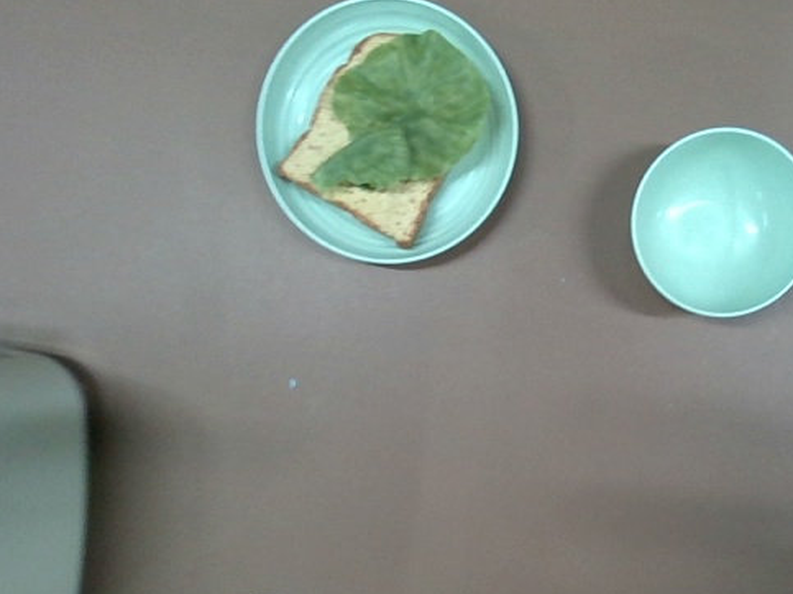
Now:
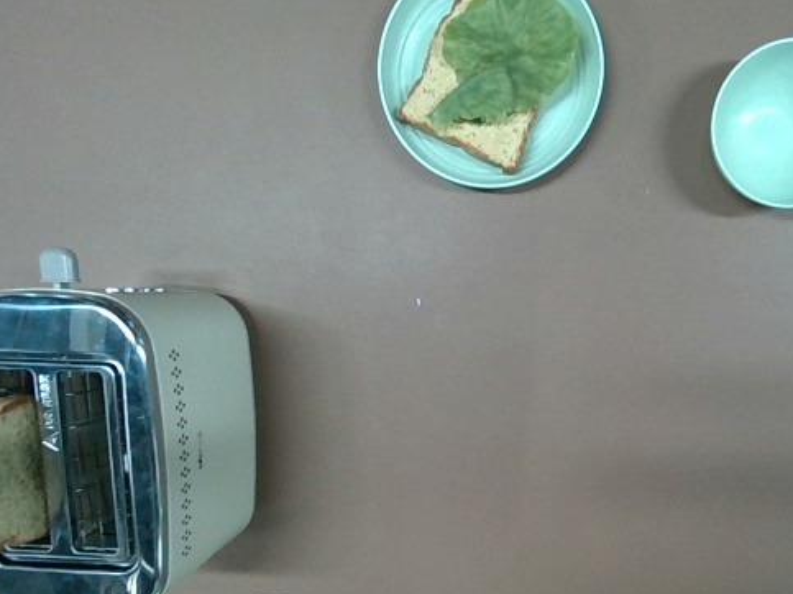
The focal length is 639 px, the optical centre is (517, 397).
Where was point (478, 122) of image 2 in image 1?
[368, 187]
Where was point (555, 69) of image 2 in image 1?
[461, 136]
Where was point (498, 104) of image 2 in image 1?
[391, 170]
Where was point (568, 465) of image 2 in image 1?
[454, 584]
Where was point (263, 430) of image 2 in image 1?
[98, 518]
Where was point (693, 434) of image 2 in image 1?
[600, 559]
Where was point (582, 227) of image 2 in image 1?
[485, 314]
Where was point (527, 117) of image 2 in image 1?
[428, 186]
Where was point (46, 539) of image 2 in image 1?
out of view
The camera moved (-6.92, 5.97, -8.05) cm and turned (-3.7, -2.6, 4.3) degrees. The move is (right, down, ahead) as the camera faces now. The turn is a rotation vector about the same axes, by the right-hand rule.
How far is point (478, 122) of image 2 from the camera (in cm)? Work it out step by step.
Same point in image 1: (368, 187)
Lens distortion: small
Without the rotation = (368, 187) rotated by (3.7, 2.6, -4.3) degrees = (378, 154)
Shift in x = 378 - 478 = -100 px
Pixels from centre = 378 - 517 = -139 px
Depth = (focal length × move right - pixels from centre × move ahead) / shift = (639 × (-6.92) - (-139) × (-8.05)) / (-100) = (-4421.88 - 1118.95) / (-100) = -5540.83 / (-100) = 55.4 cm
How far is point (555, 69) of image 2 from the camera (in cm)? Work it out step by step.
Same point in image 1: (461, 136)
Lens distortion: small
Without the rotation = (461, 136) rotated by (3.7, 2.6, -4.3) degrees = (467, 92)
Shift in x = 467 - 555 = -88 px
Pixels from centre = 467 - 517 = -50 px
Depth = (focal length × move right - pixels from centre × move ahead) / shift = (639 × (-6.92) - (-50) × (-8.05)) / (-88) = (-4421.88 - 402.5) / (-88) = -4824.38 / (-88) = 54.8 cm
